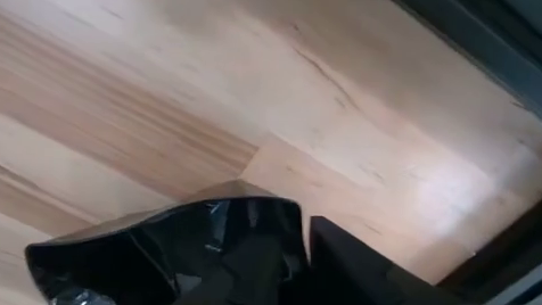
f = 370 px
Find how much deeper the spot at (467, 271) is than the dark rail at (484, 30) in this image.
A) 0.01 metres
B) 0.02 metres
C) 0.05 metres
D) 0.03 metres
C
Find how much deeper the spot at (462, 187) is than the spot at (161, 30) in this image.
A) 0.01 metres
B) 0.03 metres
B
Find how much deeper the spot at (520, 287) is than the spot at (319, 124) in this image. (in meters) Roughly is fine.
0.02 metres
Estimate the real-world distance between the dark rail at (484, 30) and the spot at (319, 124).
A) 0.05 metres
B) 0.09 metres
A
camera to the spot at (82, 249) distance pls
A) 0.12 metres
B) 0.03 metres
C) 0.22 metres
D) 0.06 metres
A
